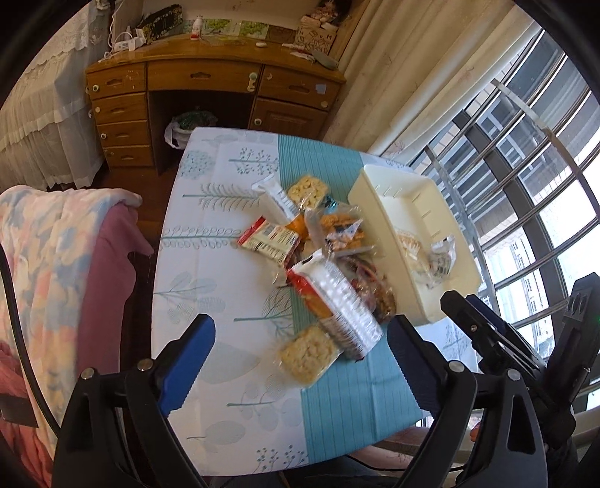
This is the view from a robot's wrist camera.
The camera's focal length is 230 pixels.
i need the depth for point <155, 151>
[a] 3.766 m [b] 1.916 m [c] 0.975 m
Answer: c
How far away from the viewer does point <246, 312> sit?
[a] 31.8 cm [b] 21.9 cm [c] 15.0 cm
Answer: a
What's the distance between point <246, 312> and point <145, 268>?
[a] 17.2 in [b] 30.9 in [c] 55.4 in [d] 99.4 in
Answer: b
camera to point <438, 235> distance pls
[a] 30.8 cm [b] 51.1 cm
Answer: b
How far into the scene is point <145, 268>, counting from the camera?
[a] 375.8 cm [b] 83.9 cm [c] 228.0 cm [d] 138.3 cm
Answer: b
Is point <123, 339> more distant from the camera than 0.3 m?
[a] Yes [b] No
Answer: a
